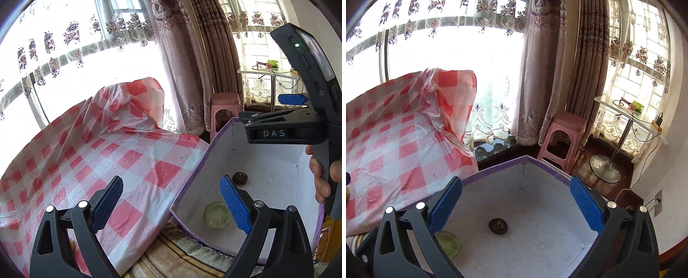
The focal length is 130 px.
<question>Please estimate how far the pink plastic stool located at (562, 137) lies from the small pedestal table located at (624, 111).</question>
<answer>79.1 cm.</answer>
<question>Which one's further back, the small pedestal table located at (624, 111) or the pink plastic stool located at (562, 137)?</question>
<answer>The pink plastic stool.</answer>
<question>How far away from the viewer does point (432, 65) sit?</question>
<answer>54.5 cm.</answer>
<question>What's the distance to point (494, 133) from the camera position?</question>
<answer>118.6 cm.</answer>
